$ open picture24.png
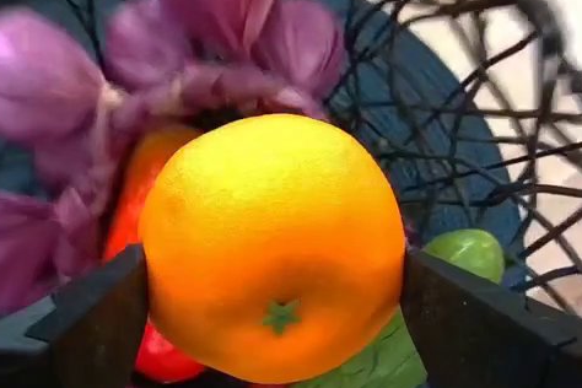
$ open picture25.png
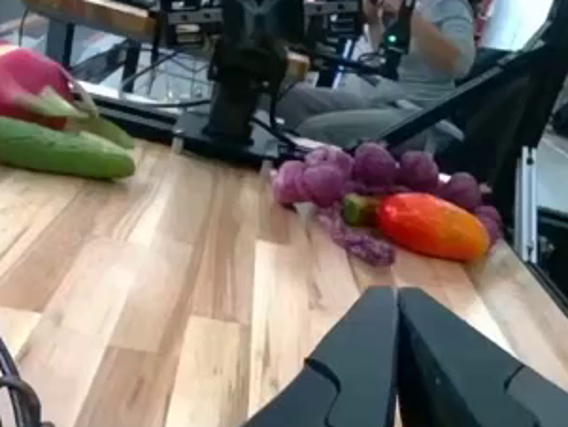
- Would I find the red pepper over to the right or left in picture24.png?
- Left
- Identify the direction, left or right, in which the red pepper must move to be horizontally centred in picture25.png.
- Left
